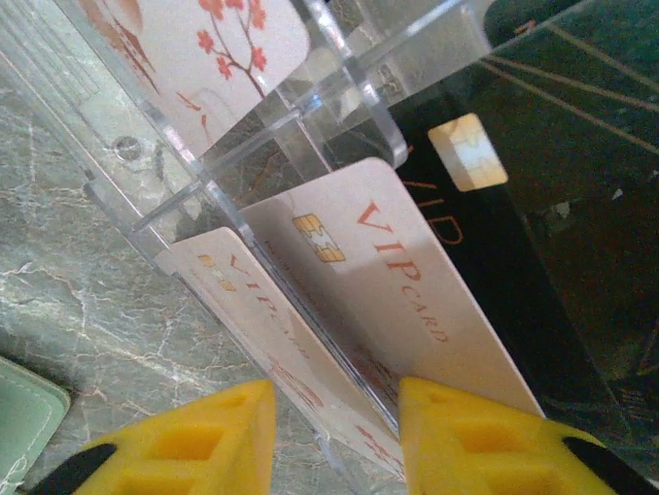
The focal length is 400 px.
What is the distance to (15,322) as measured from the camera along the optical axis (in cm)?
11.7

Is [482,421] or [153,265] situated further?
[153,265]

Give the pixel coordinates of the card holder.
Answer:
(26,428)

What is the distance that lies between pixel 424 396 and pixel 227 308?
2.37 inches

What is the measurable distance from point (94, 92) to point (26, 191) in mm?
33

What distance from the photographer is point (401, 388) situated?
0.08 m

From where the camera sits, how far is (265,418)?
0.08m

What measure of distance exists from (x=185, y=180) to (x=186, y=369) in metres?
0.06

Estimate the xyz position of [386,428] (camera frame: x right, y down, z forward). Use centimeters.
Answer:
(1.2, 4.3, 9.4)

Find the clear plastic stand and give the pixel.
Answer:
[257,144]

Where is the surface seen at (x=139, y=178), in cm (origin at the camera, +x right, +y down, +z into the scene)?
(-5.5, -1.9, 11.4)

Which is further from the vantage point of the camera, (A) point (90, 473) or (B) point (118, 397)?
(B) point (118, 397)

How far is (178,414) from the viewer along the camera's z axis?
0.07m

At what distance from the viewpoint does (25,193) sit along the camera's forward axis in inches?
4.32

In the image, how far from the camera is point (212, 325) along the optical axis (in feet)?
0.42

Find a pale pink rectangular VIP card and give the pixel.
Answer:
(381, 278)

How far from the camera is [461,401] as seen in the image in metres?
0.08

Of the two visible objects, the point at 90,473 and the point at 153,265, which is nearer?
the point at 90,473

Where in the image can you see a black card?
[515, 237]

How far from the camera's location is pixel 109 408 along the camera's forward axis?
129 millimetres

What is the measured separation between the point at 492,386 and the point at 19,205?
127 millimetres
